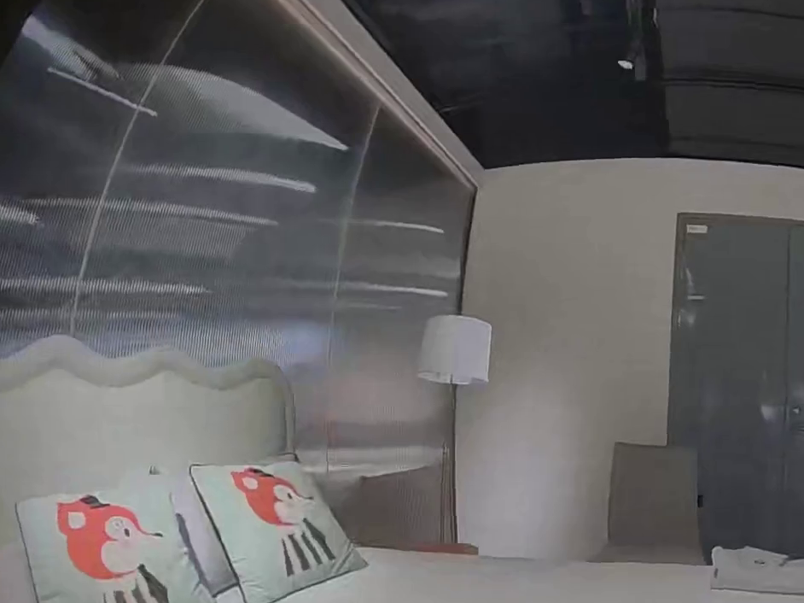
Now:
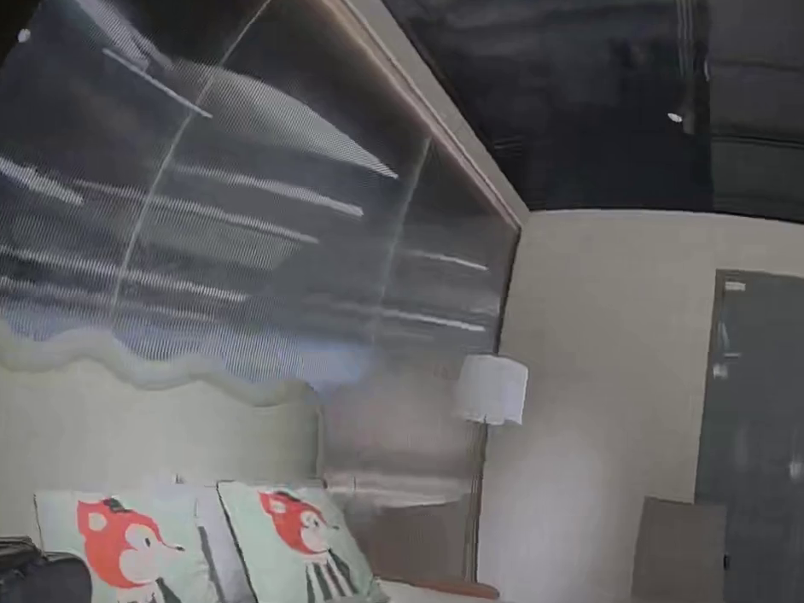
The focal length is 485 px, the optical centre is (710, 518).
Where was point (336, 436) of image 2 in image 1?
[304, 410]
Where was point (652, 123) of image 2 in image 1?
[604, 73]
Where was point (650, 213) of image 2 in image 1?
[607, 162]
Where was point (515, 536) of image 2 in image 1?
[491, 495]
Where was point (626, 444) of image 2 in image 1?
[595, 394]
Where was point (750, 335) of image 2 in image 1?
[715, 277]
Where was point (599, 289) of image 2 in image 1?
[559, 242]
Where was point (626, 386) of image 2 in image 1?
[592, 336]
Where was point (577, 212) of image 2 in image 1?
[532, 167]
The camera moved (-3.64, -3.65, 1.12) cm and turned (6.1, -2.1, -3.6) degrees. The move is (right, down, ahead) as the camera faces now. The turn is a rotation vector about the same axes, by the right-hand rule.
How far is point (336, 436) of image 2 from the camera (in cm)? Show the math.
Match in image 1: (304, 410)
Lens distortion: too large to triangulate
Estimated depth ≈ 154.1 cm
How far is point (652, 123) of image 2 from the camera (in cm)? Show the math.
Match in image 1: (604, 73)
Lens distortion: too large to triangulate
Estimated depth ≈ 277.3 cm
